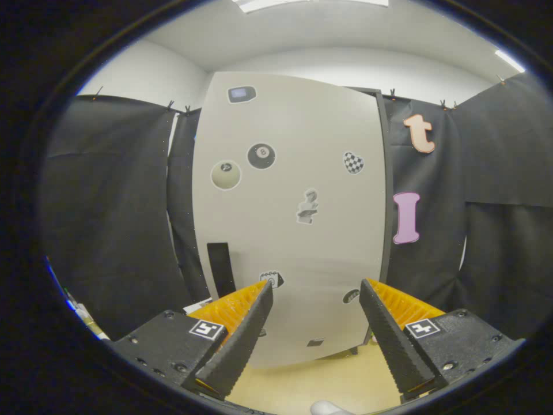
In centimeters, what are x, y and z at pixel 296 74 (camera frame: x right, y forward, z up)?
(7.2, 94.1, 101.2)

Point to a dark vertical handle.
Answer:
(220, 269)

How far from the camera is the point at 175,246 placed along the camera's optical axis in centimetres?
109.8

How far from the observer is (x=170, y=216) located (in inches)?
43.19

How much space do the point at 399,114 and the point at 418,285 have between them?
1189mm

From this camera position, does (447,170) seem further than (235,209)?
Yes

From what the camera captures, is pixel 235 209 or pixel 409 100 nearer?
pixel 235 209

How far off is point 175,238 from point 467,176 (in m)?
1.858

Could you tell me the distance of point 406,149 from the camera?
0.790m

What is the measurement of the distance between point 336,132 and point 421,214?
833 mm

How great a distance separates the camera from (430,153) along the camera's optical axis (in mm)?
748

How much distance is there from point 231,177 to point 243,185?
0.074ft

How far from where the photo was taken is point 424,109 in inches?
28.81

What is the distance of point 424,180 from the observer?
30.32 inches

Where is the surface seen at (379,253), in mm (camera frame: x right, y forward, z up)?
(218, 352, -114)

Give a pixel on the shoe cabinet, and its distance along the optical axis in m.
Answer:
(288, 219), 0.302 m

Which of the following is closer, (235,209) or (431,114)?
(235,209)

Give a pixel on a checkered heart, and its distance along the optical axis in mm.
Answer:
(353, 162), 323 mm

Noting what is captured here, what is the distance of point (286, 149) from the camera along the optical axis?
11.54 inches

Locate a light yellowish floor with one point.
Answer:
(305, 381)

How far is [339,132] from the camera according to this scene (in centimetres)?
31.2
